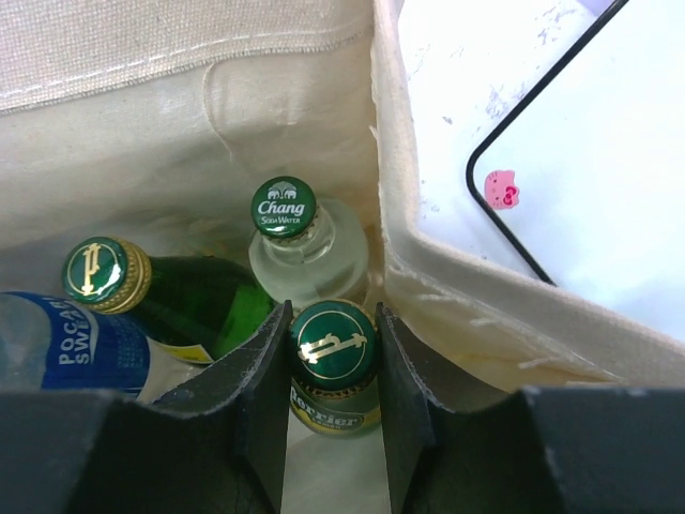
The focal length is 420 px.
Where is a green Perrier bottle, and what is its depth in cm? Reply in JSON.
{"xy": [198, 305], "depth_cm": 20.3}
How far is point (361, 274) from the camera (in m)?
0.212
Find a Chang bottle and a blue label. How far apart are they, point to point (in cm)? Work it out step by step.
Chang bottle: at (310, 246), depth ≈ 18.8 cm
Blue label: at (99, 352), depth ≈ 18.7 cm
Gap in the image plane ≈ 10.7 cm
Depth gap = 18.8 − 18.7 = 0.1 cm
Distance = √(gap in the image plane² + depth gap²) = √(10.7² + 0.1²) = 10.7 cm
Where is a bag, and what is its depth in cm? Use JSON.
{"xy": [148, 111], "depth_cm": 12.6}
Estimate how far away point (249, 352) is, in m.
0.100
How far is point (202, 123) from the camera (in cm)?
13.6
